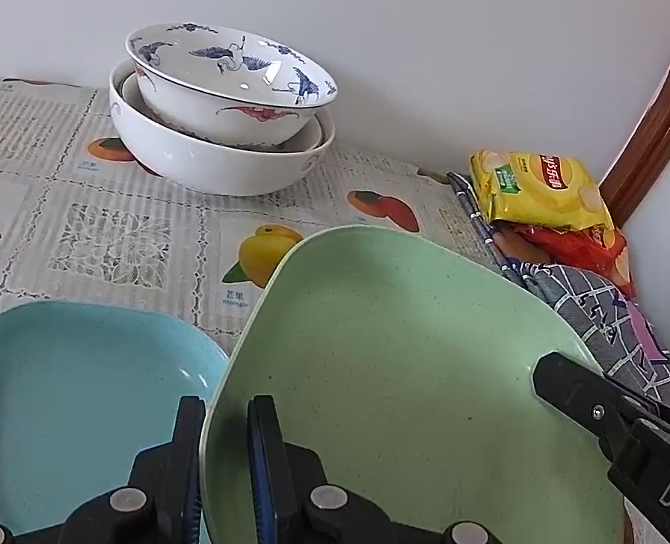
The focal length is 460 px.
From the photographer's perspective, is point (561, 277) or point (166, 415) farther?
point (561, 277)

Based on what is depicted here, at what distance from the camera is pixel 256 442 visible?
3.74 inches

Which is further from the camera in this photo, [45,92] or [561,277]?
[561,277]

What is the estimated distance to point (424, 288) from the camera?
0.182 meters

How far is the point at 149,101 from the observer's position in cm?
31.6

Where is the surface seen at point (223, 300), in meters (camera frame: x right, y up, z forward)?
(-0.073, -0.019, 0.295)

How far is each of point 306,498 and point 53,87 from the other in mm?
481

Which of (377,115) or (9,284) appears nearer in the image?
(9,284)

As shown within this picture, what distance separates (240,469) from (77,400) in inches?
5.32

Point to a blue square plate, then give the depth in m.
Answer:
(75, 403), 0.194 m

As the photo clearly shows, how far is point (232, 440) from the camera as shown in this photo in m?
0.110

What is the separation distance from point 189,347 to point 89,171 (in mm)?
192

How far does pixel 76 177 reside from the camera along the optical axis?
0.314 meters

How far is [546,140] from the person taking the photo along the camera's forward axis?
629 mm

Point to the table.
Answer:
(97, 238)

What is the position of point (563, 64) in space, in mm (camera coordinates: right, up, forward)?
(338, 285, 545)

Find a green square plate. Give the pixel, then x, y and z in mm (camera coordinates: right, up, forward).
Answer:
[396,388], at (23, -41, 162)

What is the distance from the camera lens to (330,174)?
0.471 metres

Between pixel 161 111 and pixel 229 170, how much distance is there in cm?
7.1

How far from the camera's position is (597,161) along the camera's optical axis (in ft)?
2.237
